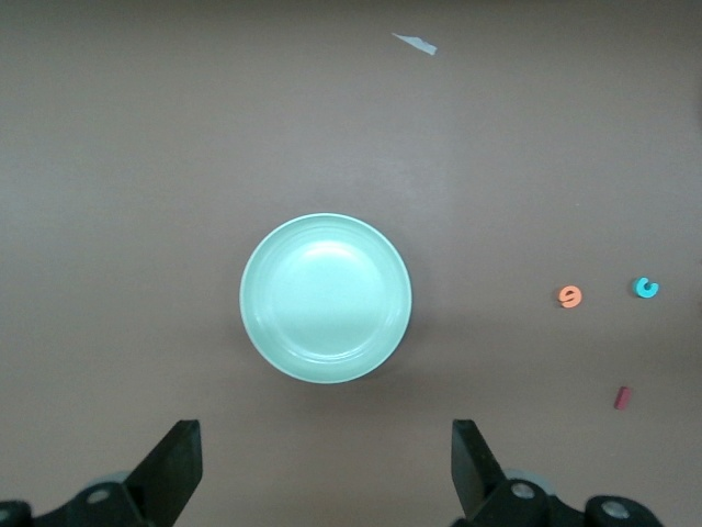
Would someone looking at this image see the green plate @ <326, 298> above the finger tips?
Yes.
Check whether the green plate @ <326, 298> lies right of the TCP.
No.
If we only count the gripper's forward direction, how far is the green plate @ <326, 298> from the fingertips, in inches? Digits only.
13.7
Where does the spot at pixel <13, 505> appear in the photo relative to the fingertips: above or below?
Below.
